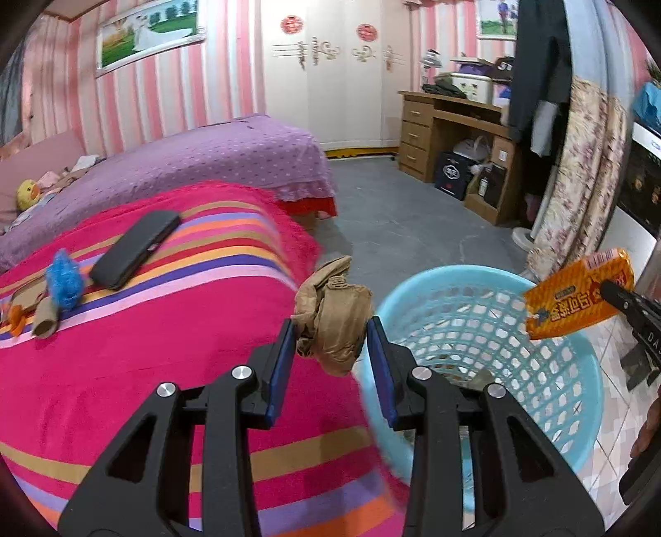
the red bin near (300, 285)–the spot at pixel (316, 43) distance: no red bin in this image
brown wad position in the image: (335, 318)
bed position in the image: (145, 351)
